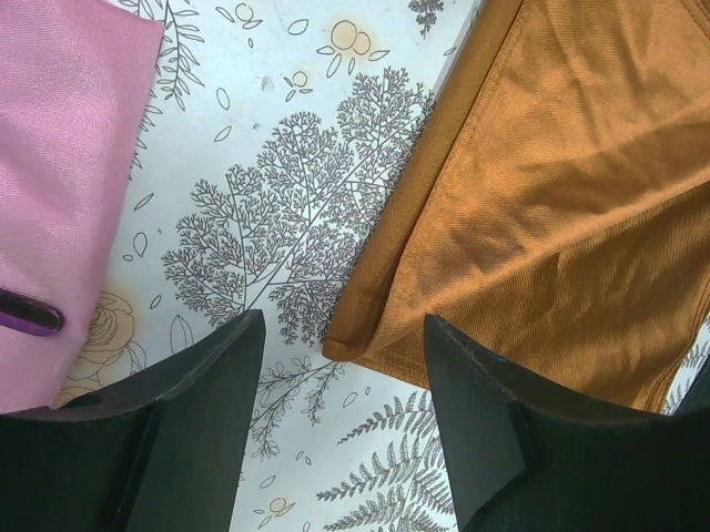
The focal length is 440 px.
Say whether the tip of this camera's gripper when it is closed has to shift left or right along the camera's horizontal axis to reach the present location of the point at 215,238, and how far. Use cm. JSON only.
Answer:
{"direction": "left", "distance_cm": 4.8}

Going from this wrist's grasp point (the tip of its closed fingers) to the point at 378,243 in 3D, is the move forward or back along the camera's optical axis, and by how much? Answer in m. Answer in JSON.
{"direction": "forward", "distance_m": 0.037}

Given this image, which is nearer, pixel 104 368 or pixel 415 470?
pixel 104 368

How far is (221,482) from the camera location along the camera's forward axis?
0.103m

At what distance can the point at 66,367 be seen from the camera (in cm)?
15.1

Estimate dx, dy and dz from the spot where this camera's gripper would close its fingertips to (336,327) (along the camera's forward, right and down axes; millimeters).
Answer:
(38, -3, 7)

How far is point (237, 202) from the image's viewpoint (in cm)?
16.4

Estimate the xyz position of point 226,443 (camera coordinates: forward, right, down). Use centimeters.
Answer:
(10.7, -2.9, 4.3)

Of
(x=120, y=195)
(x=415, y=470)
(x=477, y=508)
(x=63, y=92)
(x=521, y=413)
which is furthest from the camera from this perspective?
(x=415, y=470)

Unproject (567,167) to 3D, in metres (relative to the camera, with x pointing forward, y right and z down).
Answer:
(0.213, 0.109, -0.050)

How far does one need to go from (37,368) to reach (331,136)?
13.4 centimetres

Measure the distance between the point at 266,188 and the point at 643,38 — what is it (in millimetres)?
202

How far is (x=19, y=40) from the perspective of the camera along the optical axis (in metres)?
0.110

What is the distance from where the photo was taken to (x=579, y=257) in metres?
0.231

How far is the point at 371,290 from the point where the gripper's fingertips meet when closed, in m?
0.042

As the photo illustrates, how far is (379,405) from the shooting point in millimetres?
207

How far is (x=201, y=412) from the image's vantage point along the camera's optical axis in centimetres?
8.8

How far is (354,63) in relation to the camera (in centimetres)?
16.9

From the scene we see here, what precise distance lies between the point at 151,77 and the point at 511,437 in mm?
141

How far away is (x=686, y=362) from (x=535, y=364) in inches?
5.51

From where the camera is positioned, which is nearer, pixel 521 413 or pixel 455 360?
pixel 521 413

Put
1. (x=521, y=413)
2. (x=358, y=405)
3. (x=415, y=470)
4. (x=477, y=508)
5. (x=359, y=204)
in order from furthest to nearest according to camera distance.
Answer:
(x=415, y=470)
(x=358, y=405)
(x=359, y=204)
(x=477, y=508)
(x=521, y=413)

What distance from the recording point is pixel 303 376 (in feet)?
0.620

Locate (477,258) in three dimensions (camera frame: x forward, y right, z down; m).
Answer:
(0.205, 0.062, -0.005)

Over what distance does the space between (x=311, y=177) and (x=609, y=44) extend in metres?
0.162

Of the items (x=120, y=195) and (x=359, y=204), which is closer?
(x=120, y=195)
